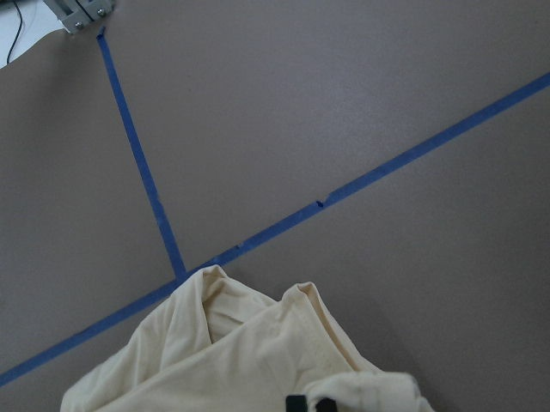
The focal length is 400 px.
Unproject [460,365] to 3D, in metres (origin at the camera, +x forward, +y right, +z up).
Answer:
(0.247, 0.115, -0.100)

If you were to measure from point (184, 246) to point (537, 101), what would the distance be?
30.2 centimetres

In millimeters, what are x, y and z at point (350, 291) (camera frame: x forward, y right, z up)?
(284, 53, -62)

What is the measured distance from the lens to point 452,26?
1.161 ft

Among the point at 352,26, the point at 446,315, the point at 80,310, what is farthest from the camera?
the point at 352,26

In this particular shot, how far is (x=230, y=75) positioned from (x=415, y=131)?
0.193 m

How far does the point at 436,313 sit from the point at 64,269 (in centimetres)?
31.4

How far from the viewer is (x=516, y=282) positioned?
0.845 ft

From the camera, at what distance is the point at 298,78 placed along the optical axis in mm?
377

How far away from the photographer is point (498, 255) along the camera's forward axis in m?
0.267

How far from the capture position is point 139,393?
26.3cm

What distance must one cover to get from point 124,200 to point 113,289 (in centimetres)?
8.5

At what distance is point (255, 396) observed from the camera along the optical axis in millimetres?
262

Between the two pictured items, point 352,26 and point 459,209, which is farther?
point 352,26

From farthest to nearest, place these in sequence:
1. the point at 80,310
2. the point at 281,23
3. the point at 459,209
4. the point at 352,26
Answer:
1. the point at 281,23
2. the point at 352,26
3. the point at 80,310
4. the point at 459,209

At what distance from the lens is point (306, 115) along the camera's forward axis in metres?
0.358

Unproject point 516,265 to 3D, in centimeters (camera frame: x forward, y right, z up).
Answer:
(26.2, 15.8, -4.0)

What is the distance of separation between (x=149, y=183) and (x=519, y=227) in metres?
0.305

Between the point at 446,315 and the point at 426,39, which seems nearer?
the point at 446,315

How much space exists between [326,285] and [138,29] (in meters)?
0.384

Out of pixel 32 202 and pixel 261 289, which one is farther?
pixel 32 202

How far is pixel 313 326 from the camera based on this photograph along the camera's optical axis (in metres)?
0.263

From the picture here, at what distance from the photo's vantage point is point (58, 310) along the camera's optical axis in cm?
34.4
